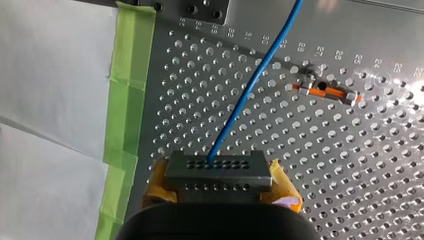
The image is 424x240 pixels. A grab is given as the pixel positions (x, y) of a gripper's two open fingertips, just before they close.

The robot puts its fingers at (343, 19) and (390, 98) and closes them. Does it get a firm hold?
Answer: No

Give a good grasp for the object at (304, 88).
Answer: [[313, 107], [328, 62]]

